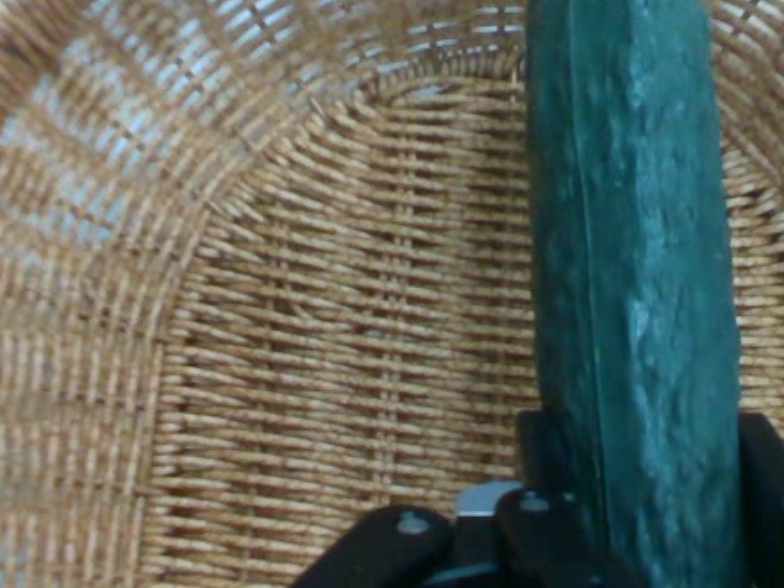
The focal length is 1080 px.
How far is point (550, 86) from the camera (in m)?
0.171
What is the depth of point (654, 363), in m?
0.155
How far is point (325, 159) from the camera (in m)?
0.297
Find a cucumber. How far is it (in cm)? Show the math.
Pixel: (634, 260)
Edge pixels: (534, 258), (728, 246)
Size in the image = √((728 - 534)² + (258 - 246)²) = 194 px
True size ≈ 3.0 cm
Depth = focal length · true size / size in the image = 1080 · 3.0 / 194 = 16.7 cm
